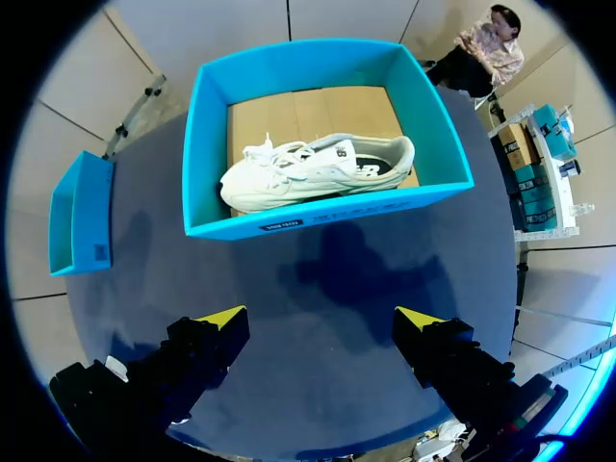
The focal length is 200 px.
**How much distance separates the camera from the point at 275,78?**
approximately 29.8 cm

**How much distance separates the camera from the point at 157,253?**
approximately 32.3 cm

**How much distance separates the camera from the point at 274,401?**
approximately 31.6 cm

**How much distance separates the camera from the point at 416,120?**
approximately 29.6 cm

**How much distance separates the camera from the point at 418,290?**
approximately 34.2 cm

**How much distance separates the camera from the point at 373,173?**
approximately 30.0 cm

